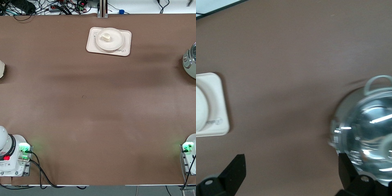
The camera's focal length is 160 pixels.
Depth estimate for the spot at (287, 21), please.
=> 476 millimeters
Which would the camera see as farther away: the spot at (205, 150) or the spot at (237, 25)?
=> the spot at (205, 150)
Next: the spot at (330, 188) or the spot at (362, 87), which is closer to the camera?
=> the spot at (362, 87)
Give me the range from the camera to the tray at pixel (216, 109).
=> 564 millimeters
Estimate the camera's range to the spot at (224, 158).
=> 594 millimeters
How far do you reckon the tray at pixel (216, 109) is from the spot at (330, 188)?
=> 480 millimeters
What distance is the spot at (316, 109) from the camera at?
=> 502 millimeters
